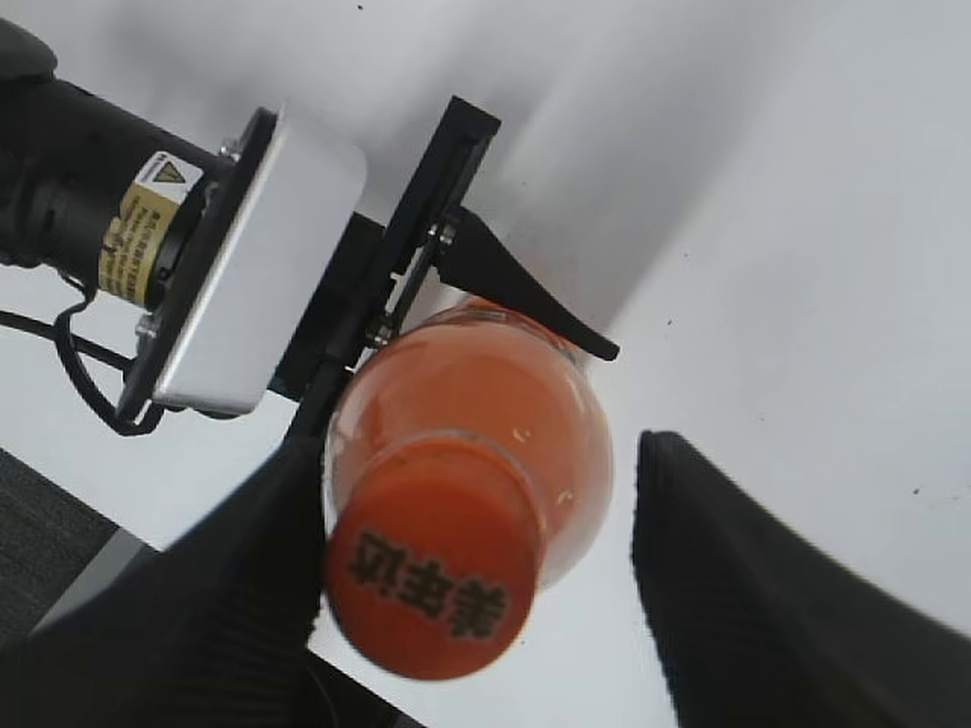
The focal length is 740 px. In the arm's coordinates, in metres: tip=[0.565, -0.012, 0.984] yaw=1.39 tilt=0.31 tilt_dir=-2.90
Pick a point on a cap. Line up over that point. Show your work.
Cap: pixel (433, 578)
Going straight down, the gripper lands at: (481, 493)
Gap right in the image ~ -0.004 m
Gap up in the image ~ -0.004 m
Image right, in the arm's axes = (cos(yaw), sin(yaw)) = (cos(1.39), sin(1.39)) = (0.180, 0.984)
Image up, in the arm's axes = (-sin(yaw), cos(yaw)) = (-0.984, 0.180)
Move = gap right * image right + gap up * image up = -0.004 * (0.180, 0.984) + (-0.004) * (-0.984, 0.180) = (0.003, -0.005) m
Goal = tip + move = (0.565, -0.012) + (0.003, -0.005) = (0.568, -0.017) m
Distance to move = sqrt(0.003**2 + (-0.005)**2) = 0.006 m
Lined up to begin with (within 0.02 m)? 0.006 < 0.02, so yes
